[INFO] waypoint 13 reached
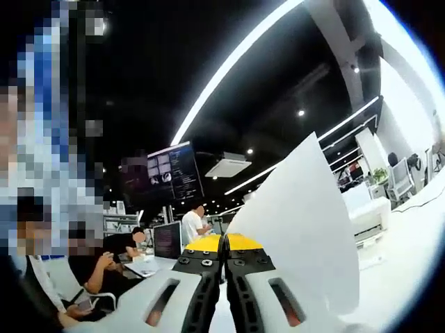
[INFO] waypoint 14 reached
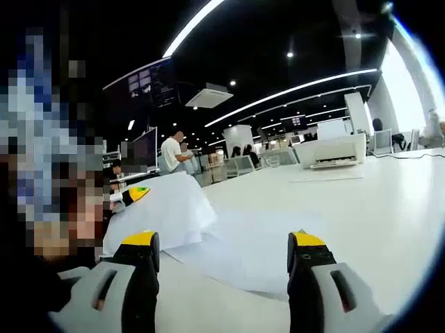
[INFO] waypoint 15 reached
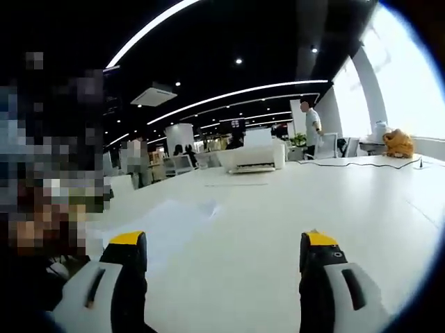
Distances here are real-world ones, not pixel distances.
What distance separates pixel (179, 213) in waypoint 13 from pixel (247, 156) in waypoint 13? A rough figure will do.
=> Somewhere around 3.3 meters.
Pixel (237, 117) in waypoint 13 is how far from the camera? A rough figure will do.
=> Estimated at 2.6 meters.
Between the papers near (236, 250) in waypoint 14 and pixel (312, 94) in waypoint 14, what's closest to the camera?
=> Going with the papers near (236, 250) in waypoint 14.
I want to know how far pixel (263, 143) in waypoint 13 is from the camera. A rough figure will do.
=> The depth is 3.5 meters.
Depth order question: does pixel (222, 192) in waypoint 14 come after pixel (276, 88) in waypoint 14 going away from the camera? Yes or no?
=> No
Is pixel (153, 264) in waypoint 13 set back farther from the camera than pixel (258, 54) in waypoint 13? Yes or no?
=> No
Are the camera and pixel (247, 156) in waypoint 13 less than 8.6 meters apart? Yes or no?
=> Yes
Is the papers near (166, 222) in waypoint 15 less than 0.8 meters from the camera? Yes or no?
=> Yes
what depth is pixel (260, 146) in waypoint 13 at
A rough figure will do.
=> 3.6 meters or so.
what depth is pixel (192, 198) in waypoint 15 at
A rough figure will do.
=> 0.5 meters or so.
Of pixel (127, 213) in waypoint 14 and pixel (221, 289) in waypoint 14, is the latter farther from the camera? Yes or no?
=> No
